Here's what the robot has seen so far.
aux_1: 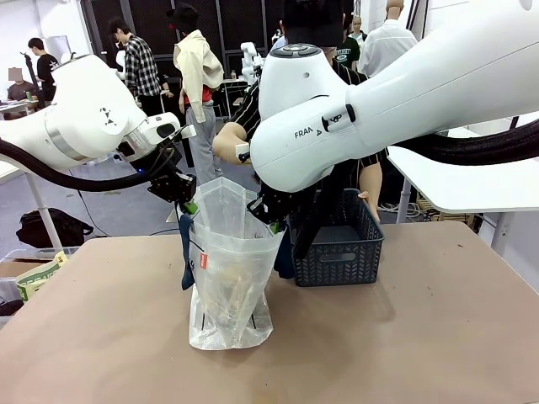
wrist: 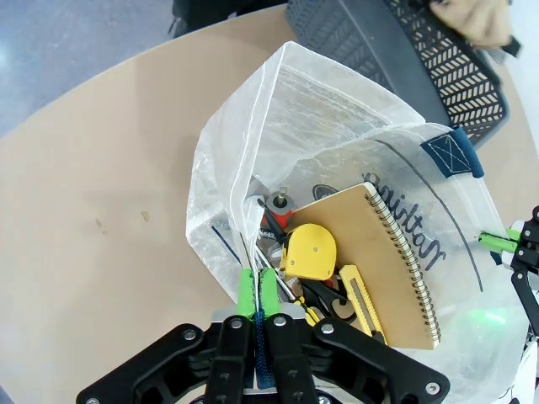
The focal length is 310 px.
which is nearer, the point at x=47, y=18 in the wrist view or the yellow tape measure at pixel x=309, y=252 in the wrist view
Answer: the yellow tape measure at pixel x=309, y=252 in the wrist view
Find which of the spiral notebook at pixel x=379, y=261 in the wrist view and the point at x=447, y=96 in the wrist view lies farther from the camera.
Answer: the point at x=447, y=96 in the wrist view
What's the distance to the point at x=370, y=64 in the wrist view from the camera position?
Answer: approx. 28.3 cm
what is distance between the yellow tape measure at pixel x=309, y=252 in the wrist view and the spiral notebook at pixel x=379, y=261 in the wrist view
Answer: approx. 7.3 cm
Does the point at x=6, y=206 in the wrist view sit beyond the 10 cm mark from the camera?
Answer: yes
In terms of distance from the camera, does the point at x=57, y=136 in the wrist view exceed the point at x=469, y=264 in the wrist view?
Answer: yes
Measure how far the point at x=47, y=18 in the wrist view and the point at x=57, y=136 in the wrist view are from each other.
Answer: approx. 145.0 cm
